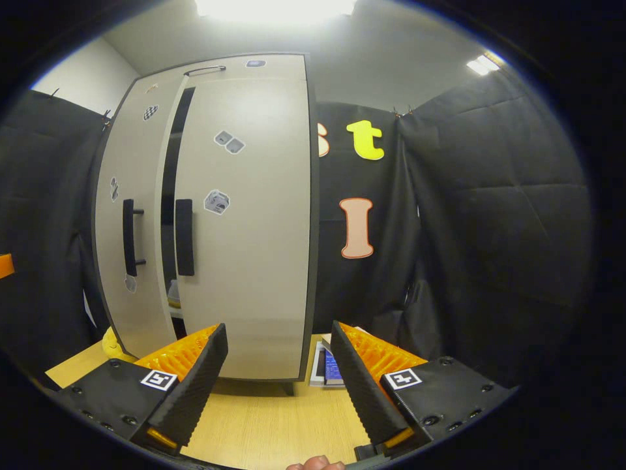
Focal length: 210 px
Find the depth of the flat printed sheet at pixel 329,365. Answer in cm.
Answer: ~52.2 centimeters.
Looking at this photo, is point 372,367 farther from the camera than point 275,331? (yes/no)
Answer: No.
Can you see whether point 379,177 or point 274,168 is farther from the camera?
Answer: Point 379,177.
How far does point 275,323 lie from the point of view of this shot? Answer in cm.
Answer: ~34.3 centimeters.
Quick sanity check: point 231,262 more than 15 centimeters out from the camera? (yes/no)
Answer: Yes.
